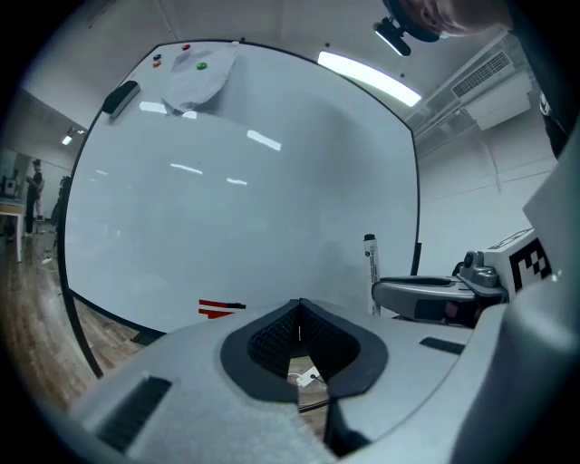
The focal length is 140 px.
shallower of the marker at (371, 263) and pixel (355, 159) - The marker at (371, 263).
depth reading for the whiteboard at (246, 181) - 25 centimetres.
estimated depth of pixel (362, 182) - 35 centimetres.
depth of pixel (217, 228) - 24 centimetres.
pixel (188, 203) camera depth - 22 centimetres.
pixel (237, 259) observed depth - 25 centimetres.
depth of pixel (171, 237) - 21 centimetres.
